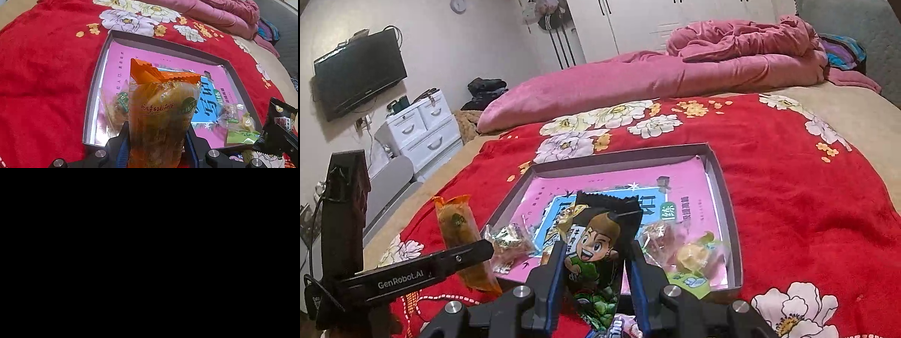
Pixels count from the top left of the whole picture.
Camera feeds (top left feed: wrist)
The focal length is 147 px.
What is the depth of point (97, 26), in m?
0.298
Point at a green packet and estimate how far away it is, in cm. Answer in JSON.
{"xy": [242, 135], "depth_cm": 20.9}
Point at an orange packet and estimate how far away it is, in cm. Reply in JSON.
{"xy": [161, 122], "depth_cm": 8.7}
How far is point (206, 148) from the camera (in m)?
0.084
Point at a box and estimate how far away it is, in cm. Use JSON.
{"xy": [95, 91], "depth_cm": 19.1}
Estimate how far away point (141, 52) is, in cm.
29.8
